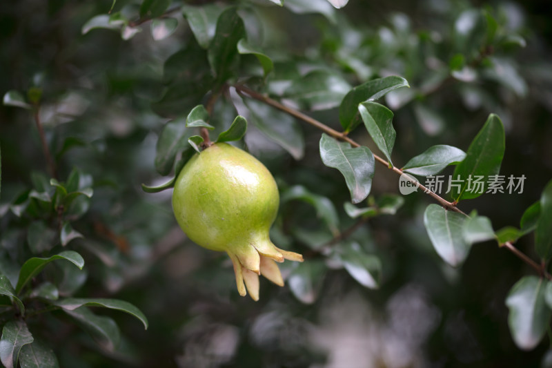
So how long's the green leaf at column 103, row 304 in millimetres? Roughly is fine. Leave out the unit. 45
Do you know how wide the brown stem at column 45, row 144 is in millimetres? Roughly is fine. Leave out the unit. 3
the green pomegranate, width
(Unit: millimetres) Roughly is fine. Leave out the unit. 47
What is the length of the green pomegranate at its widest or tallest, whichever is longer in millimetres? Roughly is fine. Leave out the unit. 72
